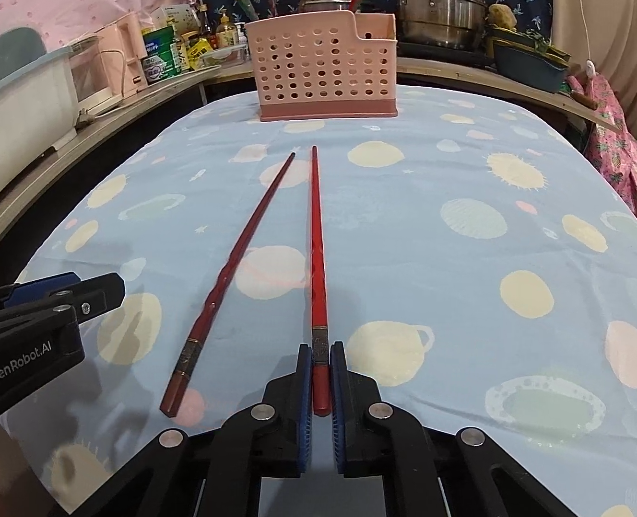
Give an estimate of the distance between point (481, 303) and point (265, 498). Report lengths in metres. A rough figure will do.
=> About 0.14 metres.
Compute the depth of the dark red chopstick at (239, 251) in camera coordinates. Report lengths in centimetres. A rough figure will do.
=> About 18 centimetres.
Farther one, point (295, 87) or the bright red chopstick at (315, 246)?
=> Point (295, 87).
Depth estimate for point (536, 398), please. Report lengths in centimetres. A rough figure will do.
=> About 10 centimetres.
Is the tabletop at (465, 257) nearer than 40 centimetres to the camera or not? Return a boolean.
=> True
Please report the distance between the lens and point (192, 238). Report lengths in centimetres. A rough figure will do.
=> About 20 centimetres.
